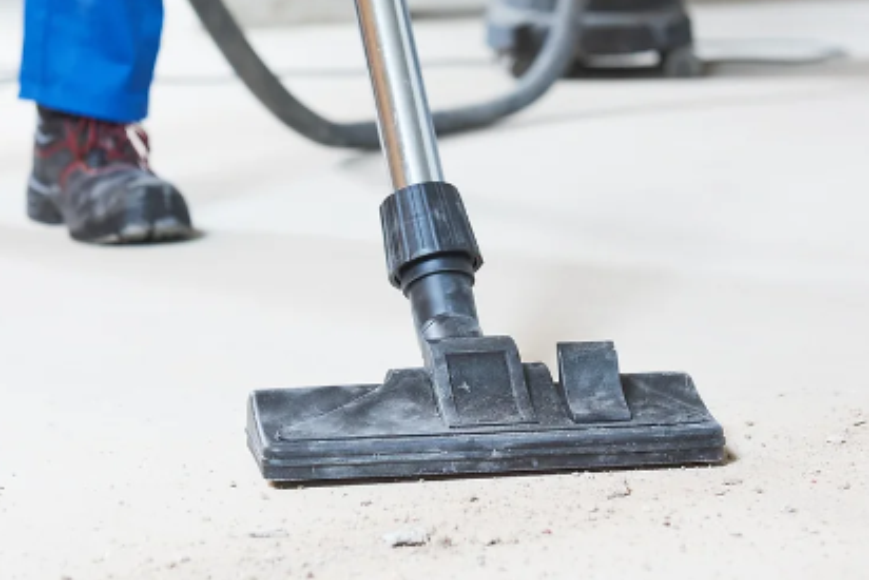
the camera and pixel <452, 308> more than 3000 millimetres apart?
no
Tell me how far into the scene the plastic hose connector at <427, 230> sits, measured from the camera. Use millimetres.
1716 millimetres
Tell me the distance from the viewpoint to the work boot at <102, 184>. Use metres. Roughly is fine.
2.26 metres
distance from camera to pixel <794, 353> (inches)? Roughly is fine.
74 inches
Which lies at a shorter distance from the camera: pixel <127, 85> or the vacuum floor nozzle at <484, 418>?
the vacuum floor nozzle at <484, 418>
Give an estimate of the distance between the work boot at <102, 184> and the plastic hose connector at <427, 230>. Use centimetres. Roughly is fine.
62 centimetres
